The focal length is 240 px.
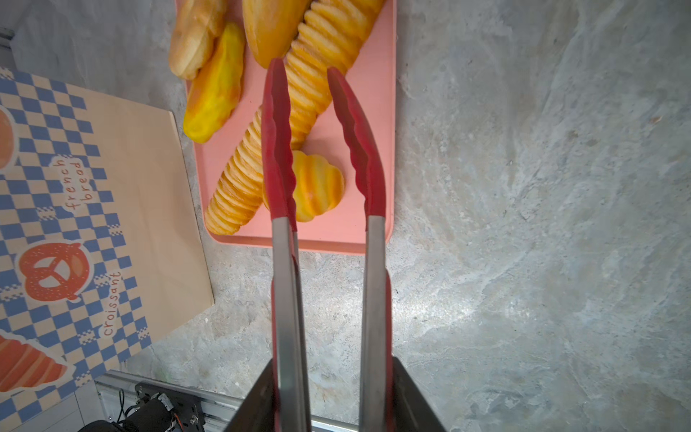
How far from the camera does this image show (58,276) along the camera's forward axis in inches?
9.04

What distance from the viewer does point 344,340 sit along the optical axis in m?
0.303

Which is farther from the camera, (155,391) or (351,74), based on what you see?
(155,391)

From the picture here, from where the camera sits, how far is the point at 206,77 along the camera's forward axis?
0.260m

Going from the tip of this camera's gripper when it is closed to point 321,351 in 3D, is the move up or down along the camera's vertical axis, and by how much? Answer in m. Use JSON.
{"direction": "down", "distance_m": 0.099}

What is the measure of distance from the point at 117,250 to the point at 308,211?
220 mm

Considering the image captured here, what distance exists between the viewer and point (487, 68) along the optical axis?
20.0cm

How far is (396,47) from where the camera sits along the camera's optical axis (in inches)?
8.36

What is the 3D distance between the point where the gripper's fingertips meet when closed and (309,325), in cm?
23.9

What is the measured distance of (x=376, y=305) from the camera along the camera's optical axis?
3.77 inches

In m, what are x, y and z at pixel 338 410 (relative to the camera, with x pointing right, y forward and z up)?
(0.006, 0.325, -0.225)

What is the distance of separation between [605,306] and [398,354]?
0.184 meters

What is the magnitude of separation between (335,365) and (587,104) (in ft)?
1.120

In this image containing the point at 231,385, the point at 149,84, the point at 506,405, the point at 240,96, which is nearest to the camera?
the point at 506,405

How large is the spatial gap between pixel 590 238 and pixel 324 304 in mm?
259

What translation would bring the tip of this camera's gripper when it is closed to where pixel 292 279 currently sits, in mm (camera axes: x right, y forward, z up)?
(-18, 5, 31)

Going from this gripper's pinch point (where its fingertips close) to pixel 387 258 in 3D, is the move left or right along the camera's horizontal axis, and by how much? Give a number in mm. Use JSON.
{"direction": "right", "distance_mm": 57}

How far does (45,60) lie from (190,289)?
0.538 metres

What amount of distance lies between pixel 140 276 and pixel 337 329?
243 millimetres

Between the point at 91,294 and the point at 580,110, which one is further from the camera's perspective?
the point at 91,294

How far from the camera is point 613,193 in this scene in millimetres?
183

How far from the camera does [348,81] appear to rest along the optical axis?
0.797 feet

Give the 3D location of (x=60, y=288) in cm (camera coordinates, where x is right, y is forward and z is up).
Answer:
(-26.1, 23.0, -5.2)

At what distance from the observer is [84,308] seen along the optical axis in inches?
9.58

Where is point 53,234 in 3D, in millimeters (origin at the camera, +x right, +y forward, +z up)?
(-266, 229, -4)

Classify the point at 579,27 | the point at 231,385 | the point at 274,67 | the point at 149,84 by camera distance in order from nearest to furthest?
the point at 274,67 → the point at 579,27 → the point at 149,84 → the point at 231,385

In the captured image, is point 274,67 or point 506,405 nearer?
point 274,67
